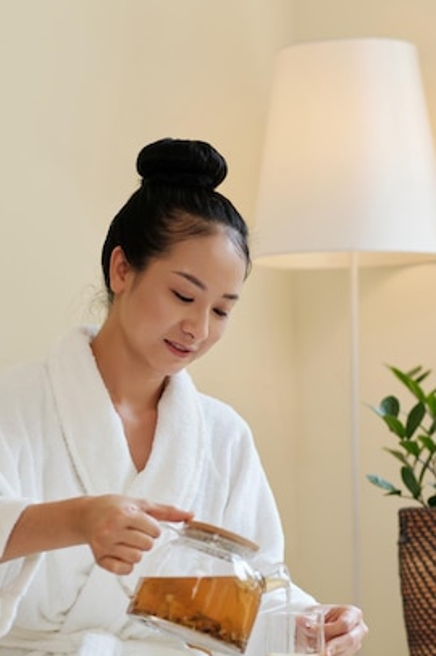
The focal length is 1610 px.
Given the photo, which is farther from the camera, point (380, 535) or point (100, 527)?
point (380, 535)

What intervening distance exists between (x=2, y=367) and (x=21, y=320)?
9 centimetres

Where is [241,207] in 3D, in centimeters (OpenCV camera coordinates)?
(5, -24, 322)

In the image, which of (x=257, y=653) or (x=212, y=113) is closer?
(x=257, y=653)

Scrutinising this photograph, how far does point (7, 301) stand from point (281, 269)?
0.76 m

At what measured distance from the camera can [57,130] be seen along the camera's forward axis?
111 inches

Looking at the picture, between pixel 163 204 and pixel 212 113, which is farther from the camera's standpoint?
pixel 212 113

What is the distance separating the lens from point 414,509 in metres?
2.48

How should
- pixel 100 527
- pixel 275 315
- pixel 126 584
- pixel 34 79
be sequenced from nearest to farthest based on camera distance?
1. pixel 100 527
2. pixel 126 584
3. pixel 34 79
4. pixel 275 315

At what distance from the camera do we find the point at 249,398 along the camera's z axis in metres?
3.20

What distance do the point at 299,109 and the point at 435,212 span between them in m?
0.32

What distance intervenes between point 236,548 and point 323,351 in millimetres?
1784

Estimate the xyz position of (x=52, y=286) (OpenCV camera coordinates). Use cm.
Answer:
(-29, -7, 279)

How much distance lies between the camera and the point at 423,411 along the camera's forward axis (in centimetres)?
254

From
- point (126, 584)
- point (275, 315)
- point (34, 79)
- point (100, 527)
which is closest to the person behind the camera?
point (100, 527)

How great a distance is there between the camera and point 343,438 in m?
3.24

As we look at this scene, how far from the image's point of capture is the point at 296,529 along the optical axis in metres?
3.29

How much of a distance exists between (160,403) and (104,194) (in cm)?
93

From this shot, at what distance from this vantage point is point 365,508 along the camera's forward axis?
318 cm

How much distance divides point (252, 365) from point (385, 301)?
29cm

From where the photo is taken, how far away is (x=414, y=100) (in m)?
2.97

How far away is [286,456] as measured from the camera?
3294 millimetres

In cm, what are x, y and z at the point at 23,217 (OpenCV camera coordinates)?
(-33, -19, 273)
